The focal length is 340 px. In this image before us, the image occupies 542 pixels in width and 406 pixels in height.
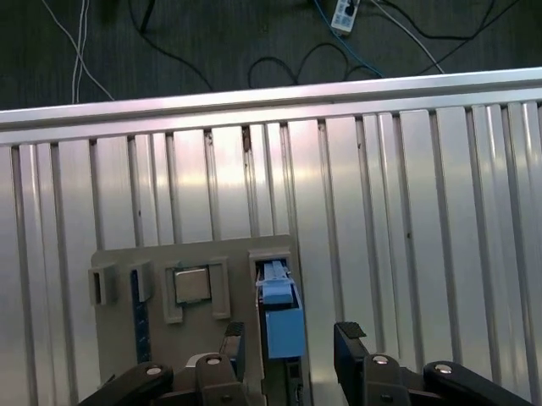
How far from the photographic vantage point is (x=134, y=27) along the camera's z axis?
3.930ft

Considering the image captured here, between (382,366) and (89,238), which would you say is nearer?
(382,366)

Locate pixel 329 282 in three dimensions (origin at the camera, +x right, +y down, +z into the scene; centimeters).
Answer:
(6.3, 7.9, 34.9)

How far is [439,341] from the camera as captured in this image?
35.0 centimetres

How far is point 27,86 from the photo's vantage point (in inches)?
46.98

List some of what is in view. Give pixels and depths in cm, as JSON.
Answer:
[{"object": "grey holder", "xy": [111, 347], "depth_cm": 33.5}, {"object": "disk", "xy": [281, 325], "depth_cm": 18.7}]

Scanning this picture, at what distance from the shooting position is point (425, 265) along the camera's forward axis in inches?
13.86

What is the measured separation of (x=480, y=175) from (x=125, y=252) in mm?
380

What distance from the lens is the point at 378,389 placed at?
9.3 centimetres

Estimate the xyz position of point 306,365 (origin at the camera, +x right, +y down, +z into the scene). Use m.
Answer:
(0.039, 0.165, 0.346)

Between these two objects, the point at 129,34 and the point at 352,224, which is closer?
the point at 352,224

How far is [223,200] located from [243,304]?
0.353ft

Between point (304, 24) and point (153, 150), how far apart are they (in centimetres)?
107.8

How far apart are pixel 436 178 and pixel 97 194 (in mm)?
360

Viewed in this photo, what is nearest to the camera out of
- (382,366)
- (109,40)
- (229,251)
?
(382,366)

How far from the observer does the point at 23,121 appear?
34.5 cm

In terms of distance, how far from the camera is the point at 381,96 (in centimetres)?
35.7

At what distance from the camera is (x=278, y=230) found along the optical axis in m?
0.349
